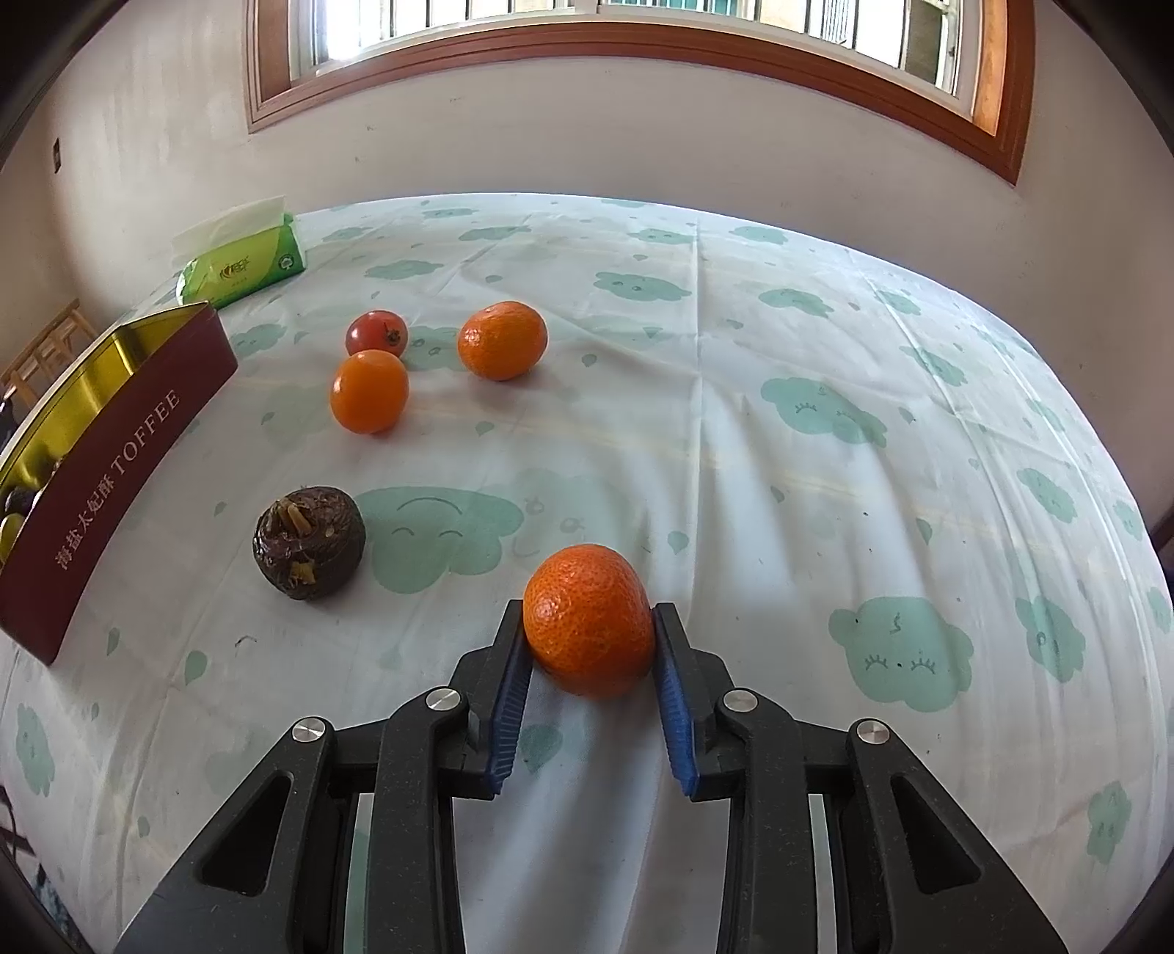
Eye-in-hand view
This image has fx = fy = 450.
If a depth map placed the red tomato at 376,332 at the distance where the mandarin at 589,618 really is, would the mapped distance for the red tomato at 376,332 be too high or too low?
Too low
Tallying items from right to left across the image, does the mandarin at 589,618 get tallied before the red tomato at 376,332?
Yes
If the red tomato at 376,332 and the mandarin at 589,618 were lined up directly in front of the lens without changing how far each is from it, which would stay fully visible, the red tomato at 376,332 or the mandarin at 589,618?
The mandarin
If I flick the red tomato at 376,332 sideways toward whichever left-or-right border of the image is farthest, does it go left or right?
Right
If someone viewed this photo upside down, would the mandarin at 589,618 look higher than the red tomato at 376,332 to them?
Yes
